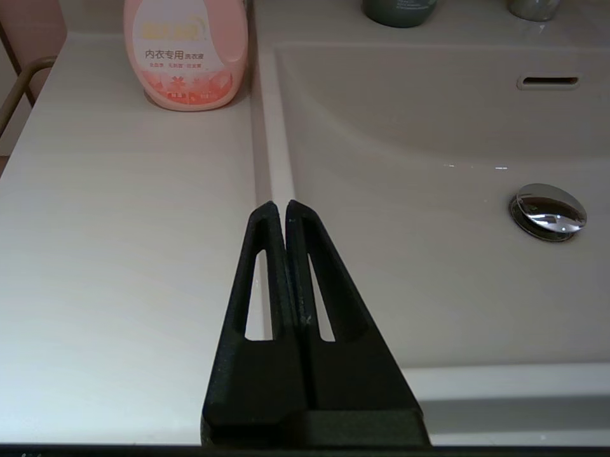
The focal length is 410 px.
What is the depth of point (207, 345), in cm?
29.7
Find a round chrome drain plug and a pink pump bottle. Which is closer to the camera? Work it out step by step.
Round chrome drain plug: pixel (548, 213), depth ≈ 42.0 cm
Pink pump bottle: pixel (186, 33), depth ≈ 37.8 cm
Comparison: 37.8 < 42.0
Closer: pink pump bottle
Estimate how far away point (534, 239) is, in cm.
41.1
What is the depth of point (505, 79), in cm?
45.8
